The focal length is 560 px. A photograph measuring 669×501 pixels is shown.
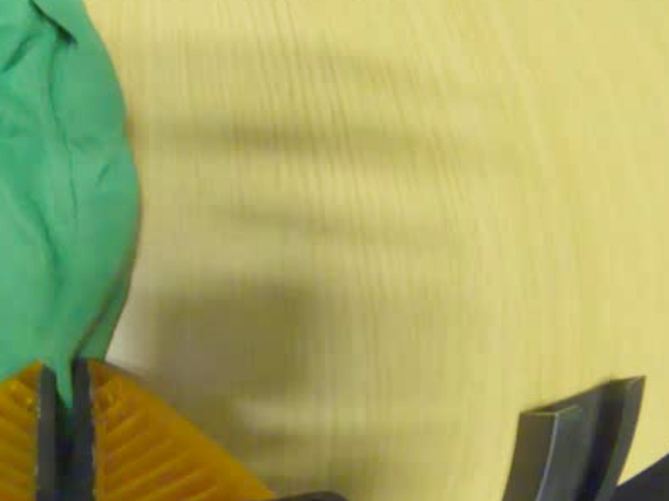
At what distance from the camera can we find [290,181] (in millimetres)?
172

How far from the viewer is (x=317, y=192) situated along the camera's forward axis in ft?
0.57

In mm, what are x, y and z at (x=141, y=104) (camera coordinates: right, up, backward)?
(-62, 54, -161)

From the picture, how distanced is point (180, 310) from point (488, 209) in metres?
0.12

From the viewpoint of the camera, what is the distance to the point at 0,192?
0.447ft

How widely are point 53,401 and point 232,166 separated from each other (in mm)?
96

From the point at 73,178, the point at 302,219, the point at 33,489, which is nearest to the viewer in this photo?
the point at 33,489

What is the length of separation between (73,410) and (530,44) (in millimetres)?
240

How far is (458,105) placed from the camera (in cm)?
20.3

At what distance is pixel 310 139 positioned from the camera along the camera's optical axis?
0.18m

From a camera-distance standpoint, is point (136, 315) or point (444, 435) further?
point (444, 435)

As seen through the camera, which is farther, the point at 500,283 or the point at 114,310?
the point at 500,283

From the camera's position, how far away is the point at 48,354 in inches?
5.25

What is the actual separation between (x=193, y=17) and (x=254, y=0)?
2.7cm

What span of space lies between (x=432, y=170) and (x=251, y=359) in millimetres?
94

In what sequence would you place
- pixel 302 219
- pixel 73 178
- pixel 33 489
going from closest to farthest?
1. pixel 33 489
2. pixel 73 178
3. pixel 302 219

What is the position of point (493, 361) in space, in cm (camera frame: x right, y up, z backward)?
(6.0, -4.5, -18.4)

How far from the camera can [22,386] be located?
0.12 meters

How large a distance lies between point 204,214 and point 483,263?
100 millimetres

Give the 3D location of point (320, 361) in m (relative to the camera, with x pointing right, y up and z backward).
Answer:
(-0.002, -0.037, -0.163)

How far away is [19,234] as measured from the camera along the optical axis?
0.447 ft

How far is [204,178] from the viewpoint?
0.535 ft

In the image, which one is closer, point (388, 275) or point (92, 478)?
point (92, 478)
